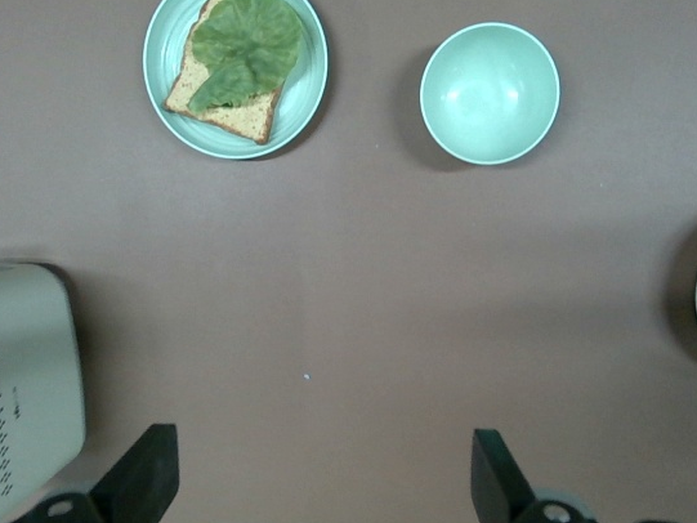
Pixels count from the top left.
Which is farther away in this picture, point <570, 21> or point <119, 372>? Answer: point <119, 372>
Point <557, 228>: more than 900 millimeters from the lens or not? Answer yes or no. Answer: No.
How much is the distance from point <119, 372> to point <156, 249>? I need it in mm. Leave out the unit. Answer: 161
